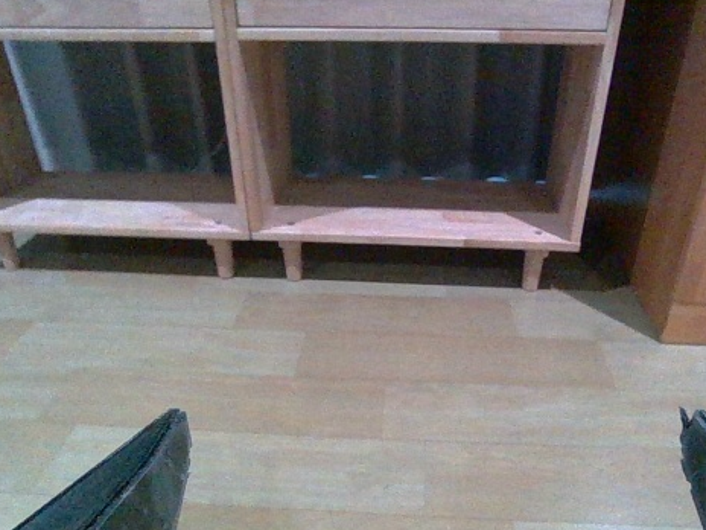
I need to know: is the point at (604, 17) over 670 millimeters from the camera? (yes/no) Yes
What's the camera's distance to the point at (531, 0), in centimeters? 88.3 centimeters
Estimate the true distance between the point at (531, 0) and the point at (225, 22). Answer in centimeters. 45.8 centimeters
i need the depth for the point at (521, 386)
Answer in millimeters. 896 millimeters
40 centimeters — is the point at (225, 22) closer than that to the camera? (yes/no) No
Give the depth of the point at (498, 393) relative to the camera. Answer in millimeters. 885 millimeters
